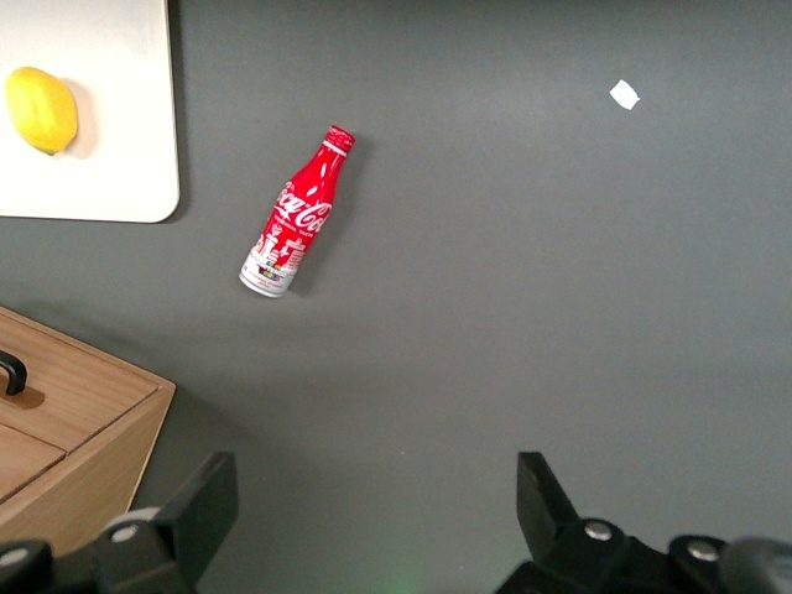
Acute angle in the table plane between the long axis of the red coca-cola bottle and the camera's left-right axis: 59°
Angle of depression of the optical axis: 77°
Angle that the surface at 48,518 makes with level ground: 90°
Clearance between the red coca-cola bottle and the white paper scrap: 10.5 in
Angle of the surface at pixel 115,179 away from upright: 88°
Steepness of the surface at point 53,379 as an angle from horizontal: 90°
